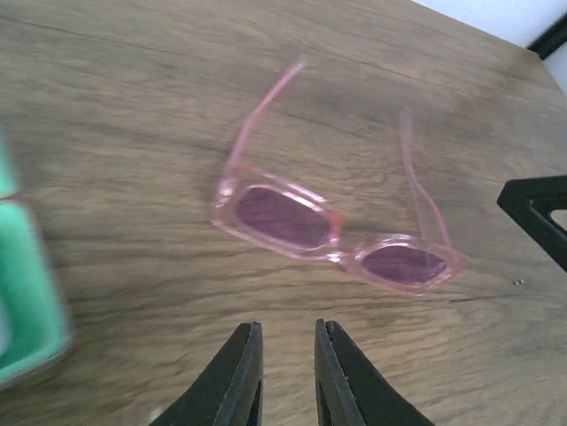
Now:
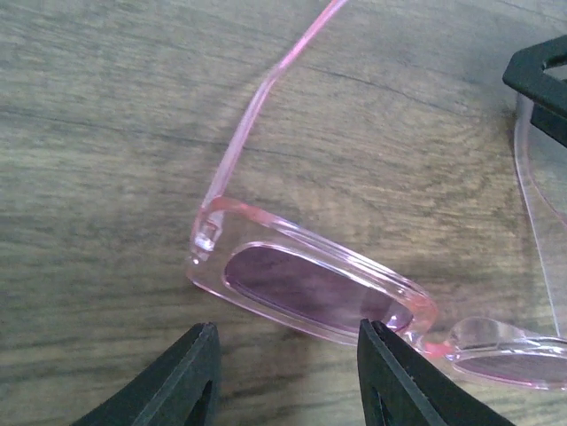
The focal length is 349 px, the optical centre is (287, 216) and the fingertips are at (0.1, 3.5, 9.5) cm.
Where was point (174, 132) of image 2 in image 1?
[200, 143]
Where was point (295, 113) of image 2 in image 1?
[267, 135]
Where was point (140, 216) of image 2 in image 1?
[185, 185]
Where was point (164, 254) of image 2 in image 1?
[198, 204]
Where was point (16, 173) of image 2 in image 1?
[120, 160]
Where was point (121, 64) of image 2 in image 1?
[168, 107]
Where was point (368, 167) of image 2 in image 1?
[311, 166]
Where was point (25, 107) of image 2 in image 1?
[120, 128]
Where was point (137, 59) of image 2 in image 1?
[176, 104]
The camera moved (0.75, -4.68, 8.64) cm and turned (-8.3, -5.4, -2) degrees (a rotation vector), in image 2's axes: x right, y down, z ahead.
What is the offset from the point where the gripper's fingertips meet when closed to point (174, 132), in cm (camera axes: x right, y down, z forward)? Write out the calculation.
In image 1: (200, 143)
Lens distortion: small
Corrected for the turn = (200, 143) rotated by (8.3, 5.4, 2) degrees = (235, 88)
Shift in x = 235 - 174 = 61 px
Pixels from centre = 235 - 287 = -52 px
Depth = (focal length · move right - pixels from centre · move ahead) / shift = (349 · 0.75 - (-52) · 8.64) / 61 = (261.75 - (-449.28)) / 61 = 711.03 / 61 = 11.7 cm
Right of the camera = (x - centre x) · depth / focal length = (174 - 287) · 11.7 / 349 = -3.8 cm
Down from the camera = (y - centre y) · depth / focal length = (132 - 216) · 11.7 / 349 = -2.8 cm
From the fingertips = (right, down, depth) - fingertips = (-3.8, -2.8, 11.7) - (0.1, 3.5, 9.5) = (-3.9, -6.3, 2.2) cm
If I closed now, would that point be between the fingertips? no
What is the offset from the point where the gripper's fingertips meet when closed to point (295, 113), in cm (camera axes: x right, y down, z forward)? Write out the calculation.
In image 1: (267, 135)
Lens distortion: small
Corrected for the turn = (267, 135) rotated by (8.3, 5.4, 2) degrees = (304, 79)
Shift in y = 79 - 113 = -34 px
Pixels from centre = 79 - 216 = -137 px
Depth = (focal length · move down - pixels from centre · move ahead) / shift = (349 · (-4.68) - (-137) · 8.64) / (-34) = (-1633.32 - (-1183.68)) / (-34) = -449.64 / (-34) = 13.2 cm
Right of the camera = (x - centre x) · depth / focal length = (295 - 287) · 13.2 / 349 = 0.3 cm
Down from the camera = (y - centre y) · depth / focal length = (113 - 216) · 13.2 / 349 = -3.9 cm
From the fingertips = (right, down, depth) - fingertips = (0.3, -3.9, 13.2) - (0.1, 3.5, 9.5) = (0.2, -7.4, 3.7) cm
If I closed now, would that point be between the fingertips? no
